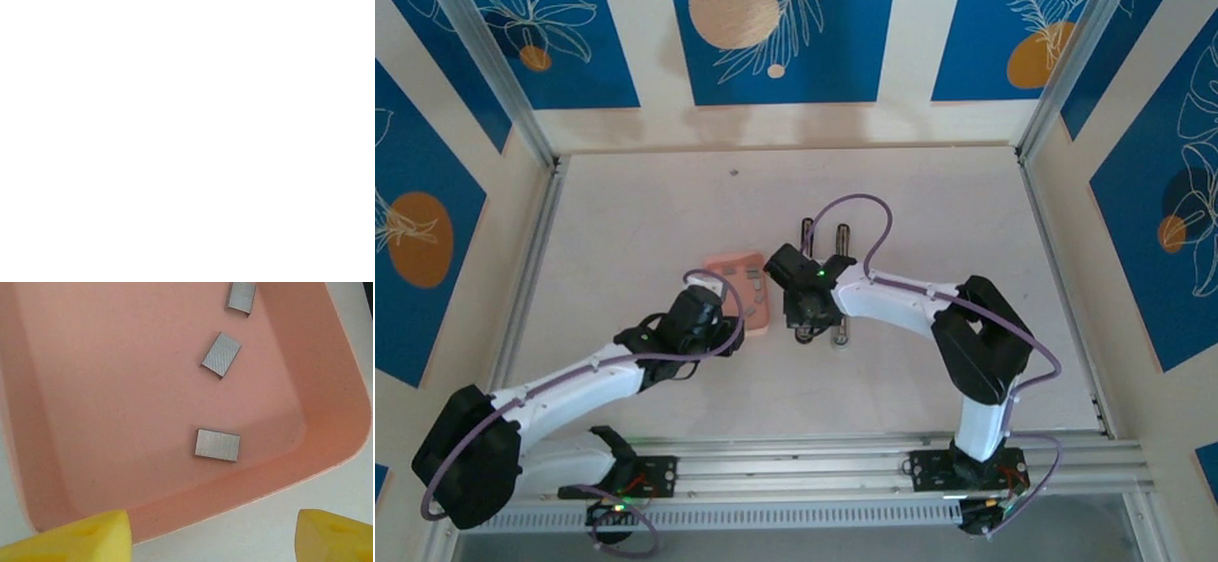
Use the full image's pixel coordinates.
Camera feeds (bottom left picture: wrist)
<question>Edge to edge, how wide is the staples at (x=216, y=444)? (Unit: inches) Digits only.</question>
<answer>0.5</answer>
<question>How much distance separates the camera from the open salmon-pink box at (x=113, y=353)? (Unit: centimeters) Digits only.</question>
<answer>17.2</answer>
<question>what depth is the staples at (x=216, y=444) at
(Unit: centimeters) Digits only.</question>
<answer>16.6</answer>
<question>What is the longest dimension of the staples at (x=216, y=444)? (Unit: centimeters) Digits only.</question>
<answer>1.9</answer>
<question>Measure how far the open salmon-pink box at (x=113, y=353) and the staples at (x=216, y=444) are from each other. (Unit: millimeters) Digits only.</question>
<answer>63</answer>
